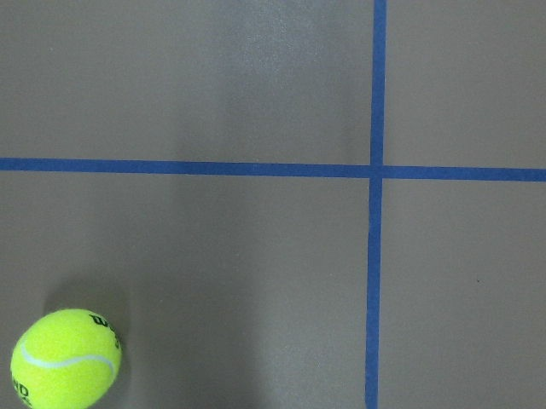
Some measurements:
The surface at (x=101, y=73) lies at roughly 31.4 cm from the camera.
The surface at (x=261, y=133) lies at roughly 31.4 cm from the camera.
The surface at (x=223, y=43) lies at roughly 31.4 cm from the camera.
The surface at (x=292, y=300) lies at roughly 31.4 cm from the camera.
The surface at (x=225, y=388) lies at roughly 31.4 cm from the camera.
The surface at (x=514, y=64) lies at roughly 31.3 cm from the camera.
